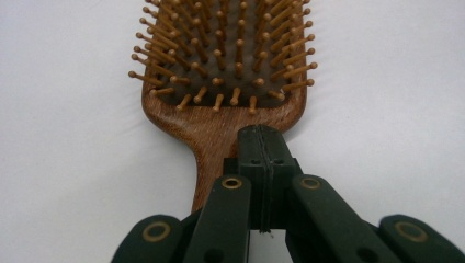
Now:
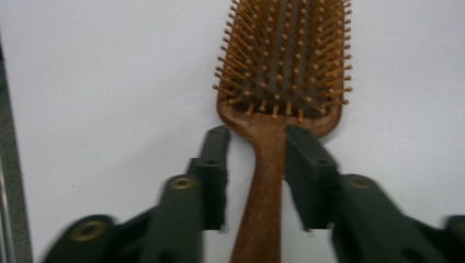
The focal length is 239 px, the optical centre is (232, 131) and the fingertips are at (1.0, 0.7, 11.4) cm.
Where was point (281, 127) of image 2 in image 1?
[229, 124]
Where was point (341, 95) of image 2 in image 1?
[304, 75]
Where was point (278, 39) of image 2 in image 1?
[214, 2]
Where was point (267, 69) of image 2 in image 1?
[202, 44]
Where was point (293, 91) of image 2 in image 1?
[239, 72]
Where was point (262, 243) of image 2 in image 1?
out of view
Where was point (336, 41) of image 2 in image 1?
[291, 3]
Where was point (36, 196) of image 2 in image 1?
out of view
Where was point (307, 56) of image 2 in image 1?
[255, 25]
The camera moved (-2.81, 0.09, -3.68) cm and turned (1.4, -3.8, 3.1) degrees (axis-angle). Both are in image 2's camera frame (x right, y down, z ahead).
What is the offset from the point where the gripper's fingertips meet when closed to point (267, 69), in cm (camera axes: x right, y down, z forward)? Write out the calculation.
Match in image 1: (202, 44)
Lens distortion: small
Corrected for the turn = (202, 44) rotated by (-1.4, 3.8, -3.1) degrees = (214, 52)
Parallax in x = 214 - 267 = -53 px
Pixels from centre = 214 - 232 = -18 px
Depth = (focal length * move right - pixels from centre * move ahead) / parallax = (239 * (-2.81) - (-18) * (-3.68)) / (-53) = (-671.59 - 66.24) / (-53) = -737.83 / (-53) = 13.9 cm
Right of the camera = (x - centre x) * depth / focal length = (267 - 232) * 13.9 / 239 = 2.0 cm
Down from the camera = (y - centre y) * depth / focal length = (69 - 131) * 13.9 / 239 = -3.6 cm
From the fingertips = (right, down, depth) - fingertips = (2.0, -3.6, 13.9) - (1.0, 0.7, 11.4) = (1.0, -4.3, 2.5) cm
Between the fingers? no
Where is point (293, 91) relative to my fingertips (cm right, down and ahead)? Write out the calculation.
Match in image 1: (239, 72)
Lens distortion: small
Corrected for the turn = (239, 72) rotated by (-1.4, 3.8, -3.1) degrees = (252, 77)
Parallax in x = 252 - 293 = -41 px
Pixels from centre = 252 - 232 = 20 px
Depth = (focal length * move right - pixels from centre * move ahead) / parallax = (239 * (-2.81) - 20 * (-3.68)) / (-41) = (-671.59 - (-73.6)) / (-41) = -597.99 / (-41) = 14.6 cm
Right of the camera = (x - centre x) * depth / focal length = (293 - 232) * 14.6 / 239 = 3.7 cm
Down from the camera = (y - centre y) * depth / focal length = (91 - 131) * 14.6 / 239 = -2.4 cm
From the fingertips = (right, down, depth) - fingertips = (3.7, -2.4, 14.6) - (1.0, 0.7, 11.4) = (2.7, -3.1, 3.2) cm
Between the fingers? no
